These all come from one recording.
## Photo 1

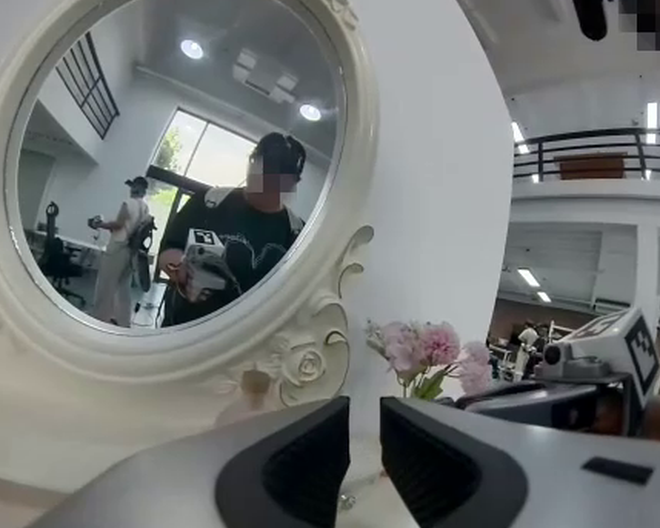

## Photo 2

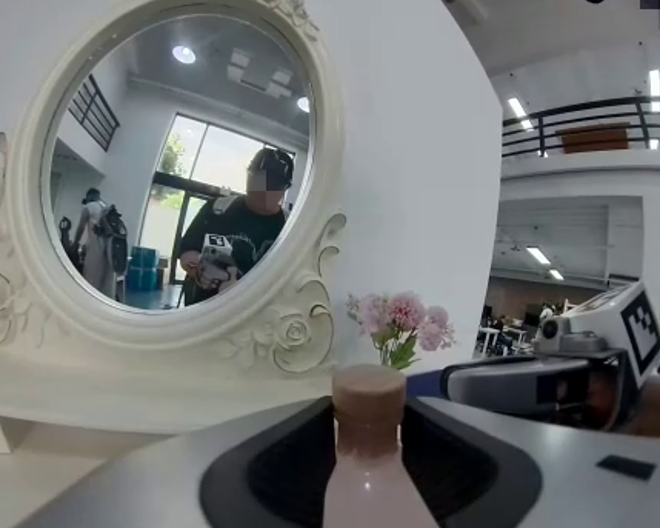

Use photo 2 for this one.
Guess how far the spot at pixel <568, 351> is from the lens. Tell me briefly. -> Roughly 0.124 m from the viewpoint.
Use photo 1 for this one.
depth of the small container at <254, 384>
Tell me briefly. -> I'd estimate 0.218 m.
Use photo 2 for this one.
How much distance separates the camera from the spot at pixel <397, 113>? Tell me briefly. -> It's 0.518 m away.
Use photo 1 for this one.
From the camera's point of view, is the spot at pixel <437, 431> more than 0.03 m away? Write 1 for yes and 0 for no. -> 1
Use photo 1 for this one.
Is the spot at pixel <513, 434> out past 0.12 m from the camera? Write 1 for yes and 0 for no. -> 0
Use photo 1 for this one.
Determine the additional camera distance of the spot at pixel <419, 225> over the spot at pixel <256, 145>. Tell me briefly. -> It's 0.165 m deeper.
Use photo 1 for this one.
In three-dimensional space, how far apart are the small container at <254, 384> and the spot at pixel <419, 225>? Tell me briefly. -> The distance is about 0.425 m.
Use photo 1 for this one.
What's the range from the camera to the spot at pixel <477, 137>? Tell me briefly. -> Roughly 0.627 m from the viewpoint.
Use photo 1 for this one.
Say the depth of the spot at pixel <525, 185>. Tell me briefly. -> It's 2.267 m away.
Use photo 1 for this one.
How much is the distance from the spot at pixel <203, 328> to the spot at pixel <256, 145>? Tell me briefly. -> I get 0.249 m.
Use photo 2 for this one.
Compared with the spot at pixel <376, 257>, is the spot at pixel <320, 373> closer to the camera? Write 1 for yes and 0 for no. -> 1
